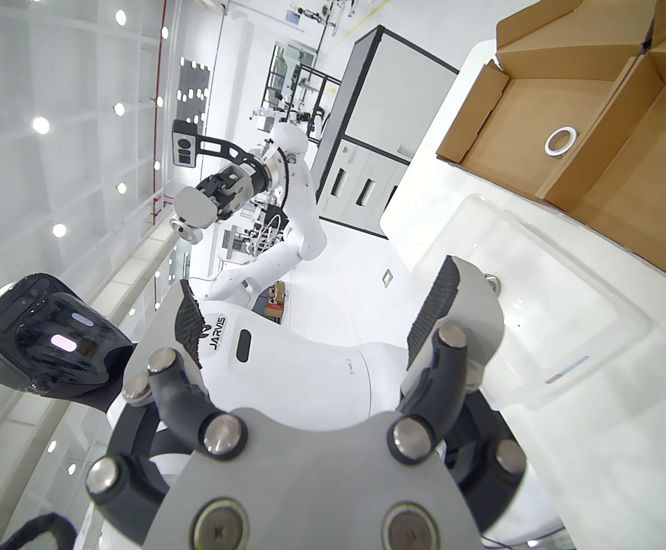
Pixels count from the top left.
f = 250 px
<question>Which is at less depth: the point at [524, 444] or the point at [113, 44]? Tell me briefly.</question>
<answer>Going with the point at [524, 444].</answer>
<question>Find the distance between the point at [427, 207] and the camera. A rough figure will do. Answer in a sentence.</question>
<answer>That's 71 centimetres.</answer>
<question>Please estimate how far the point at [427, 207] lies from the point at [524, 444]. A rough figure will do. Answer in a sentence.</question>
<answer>I get 57 centimetres.</answer>
